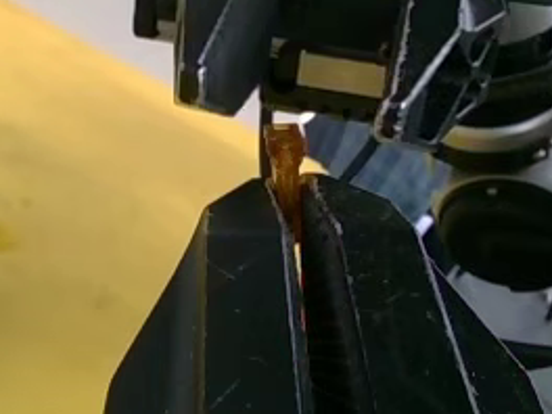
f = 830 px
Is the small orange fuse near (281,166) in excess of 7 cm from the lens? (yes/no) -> Yes
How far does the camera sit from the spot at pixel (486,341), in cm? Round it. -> Approximately 7 cm
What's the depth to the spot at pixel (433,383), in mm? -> Approximately 64 mm
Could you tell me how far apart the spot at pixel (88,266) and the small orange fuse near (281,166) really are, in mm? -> Approximately 231 mm
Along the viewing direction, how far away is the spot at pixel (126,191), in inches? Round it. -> Approximately 15 in
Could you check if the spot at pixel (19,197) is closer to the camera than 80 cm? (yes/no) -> Yes
